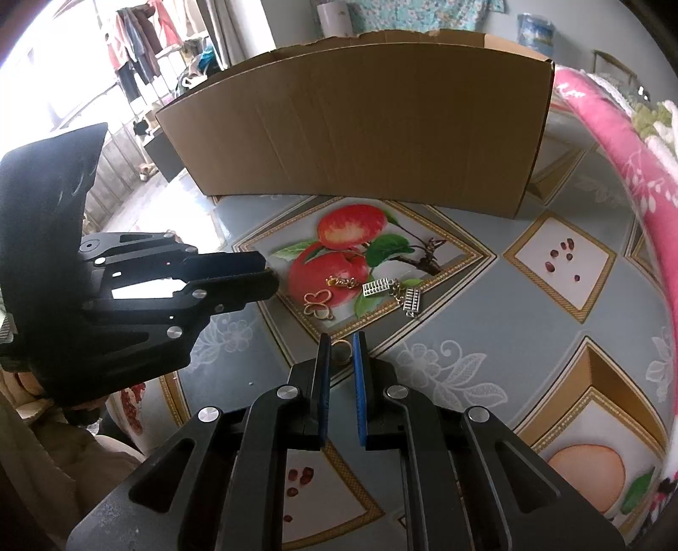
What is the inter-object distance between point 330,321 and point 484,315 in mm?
84

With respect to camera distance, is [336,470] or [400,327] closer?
[336,470]

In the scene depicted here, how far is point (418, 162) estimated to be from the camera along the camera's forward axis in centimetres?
14.6

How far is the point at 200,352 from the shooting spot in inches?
5.77

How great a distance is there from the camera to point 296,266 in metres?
0.168

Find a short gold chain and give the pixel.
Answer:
[342,281]

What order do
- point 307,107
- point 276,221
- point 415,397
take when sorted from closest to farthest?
point 415,397 < point 307,107 < point 276,221

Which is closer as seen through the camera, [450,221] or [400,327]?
[400,327]

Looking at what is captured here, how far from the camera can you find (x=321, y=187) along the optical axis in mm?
194

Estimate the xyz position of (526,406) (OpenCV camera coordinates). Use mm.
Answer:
(88, 61, 93)

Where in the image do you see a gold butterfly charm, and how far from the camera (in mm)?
(319, 302), 149 mm

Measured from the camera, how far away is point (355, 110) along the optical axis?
0.416 ft

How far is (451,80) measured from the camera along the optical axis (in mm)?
93

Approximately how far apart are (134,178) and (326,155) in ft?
8.291

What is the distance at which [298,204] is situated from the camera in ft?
0.666

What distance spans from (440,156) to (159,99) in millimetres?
2752

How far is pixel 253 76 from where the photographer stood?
0.116 meters

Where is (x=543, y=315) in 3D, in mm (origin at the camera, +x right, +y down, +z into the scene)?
(110, 20, 114)

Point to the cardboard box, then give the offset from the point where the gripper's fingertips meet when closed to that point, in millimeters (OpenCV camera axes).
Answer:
[360,126], offset (8, -127, 7)

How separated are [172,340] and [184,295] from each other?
0.028 meters
